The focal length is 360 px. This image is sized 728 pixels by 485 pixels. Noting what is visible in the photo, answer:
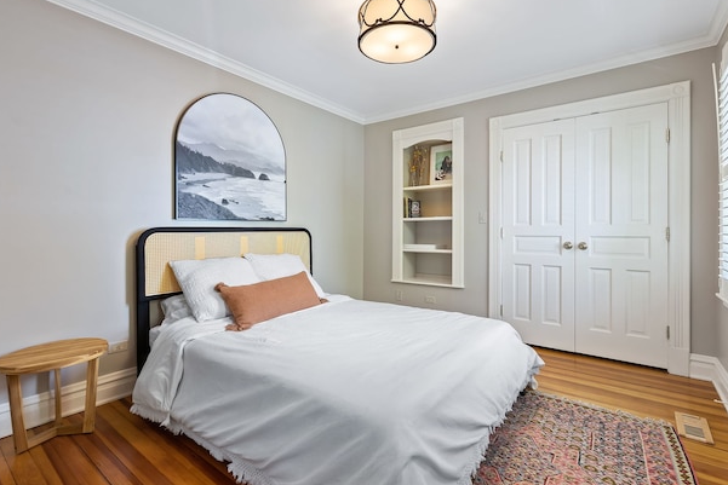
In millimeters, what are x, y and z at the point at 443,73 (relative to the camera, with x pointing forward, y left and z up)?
(3156, -714, 1510)

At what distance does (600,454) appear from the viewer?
1732 millimetres

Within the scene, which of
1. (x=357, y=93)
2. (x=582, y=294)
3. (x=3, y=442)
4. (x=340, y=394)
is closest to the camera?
(x=340, y=394)

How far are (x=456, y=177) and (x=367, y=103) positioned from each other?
1275 millimetres

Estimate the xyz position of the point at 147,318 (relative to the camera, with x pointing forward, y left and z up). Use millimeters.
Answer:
(2481, 1488, -524)

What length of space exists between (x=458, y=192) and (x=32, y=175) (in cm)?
333

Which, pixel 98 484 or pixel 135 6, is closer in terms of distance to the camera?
pixel 98 484

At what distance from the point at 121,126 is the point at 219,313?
55.3 inches

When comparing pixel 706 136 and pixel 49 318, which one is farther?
pixel 706 136

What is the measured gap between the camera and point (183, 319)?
231 centimetres

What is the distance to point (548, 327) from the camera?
328 centimetres

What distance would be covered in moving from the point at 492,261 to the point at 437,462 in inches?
102

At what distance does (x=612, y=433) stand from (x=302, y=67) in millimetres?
3354

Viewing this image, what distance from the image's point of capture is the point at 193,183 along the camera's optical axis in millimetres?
2759

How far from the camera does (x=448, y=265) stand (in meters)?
4.17

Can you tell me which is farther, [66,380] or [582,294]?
[582,294]

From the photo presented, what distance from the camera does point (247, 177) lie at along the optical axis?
3.12m

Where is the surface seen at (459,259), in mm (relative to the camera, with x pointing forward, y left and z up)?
(3745, -1010, -178)

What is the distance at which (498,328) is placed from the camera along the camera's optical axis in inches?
87.3

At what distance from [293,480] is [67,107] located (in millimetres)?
2429

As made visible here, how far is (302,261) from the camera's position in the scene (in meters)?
3.43

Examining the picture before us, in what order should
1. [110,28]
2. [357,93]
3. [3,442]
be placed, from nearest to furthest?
[3,442] < [110,28] < [357,93]

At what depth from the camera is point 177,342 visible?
6.70ft
